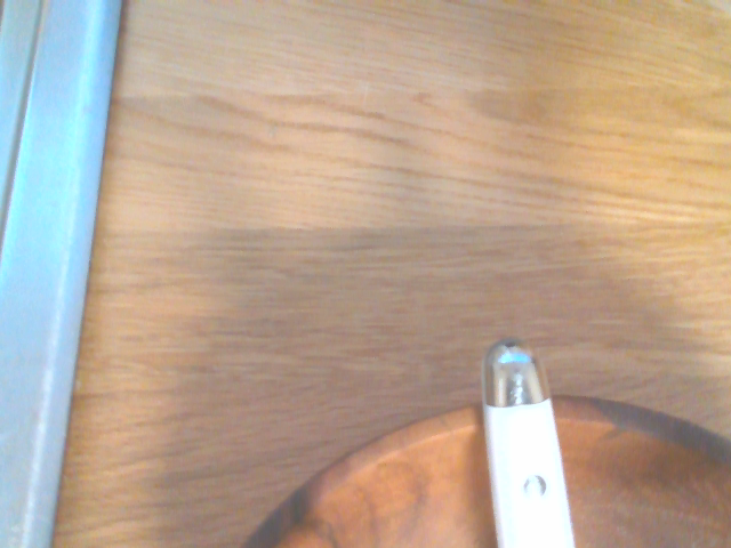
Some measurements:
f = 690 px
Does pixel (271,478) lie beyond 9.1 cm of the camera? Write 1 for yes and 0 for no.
1
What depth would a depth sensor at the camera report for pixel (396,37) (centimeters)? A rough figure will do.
about 24 cm
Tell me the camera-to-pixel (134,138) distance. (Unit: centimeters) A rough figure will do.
about 23 cm
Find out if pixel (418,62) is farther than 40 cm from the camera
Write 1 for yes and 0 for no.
0
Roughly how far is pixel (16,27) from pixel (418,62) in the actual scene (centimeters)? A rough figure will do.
about 13 cm
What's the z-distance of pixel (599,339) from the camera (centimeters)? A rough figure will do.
about 21 cm
